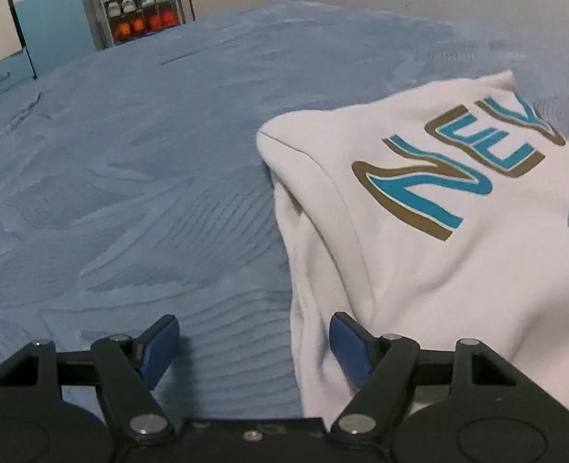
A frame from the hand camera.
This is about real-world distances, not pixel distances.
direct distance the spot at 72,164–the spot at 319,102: 13 inches
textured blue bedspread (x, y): 104,211
